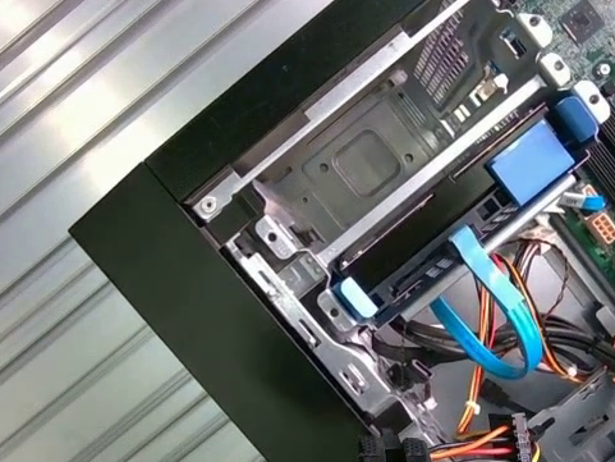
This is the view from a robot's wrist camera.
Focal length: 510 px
the blue ribbon or the chip at (581, 22) farther away	the chip
the chip at (581, 22) width across	2.3 cm
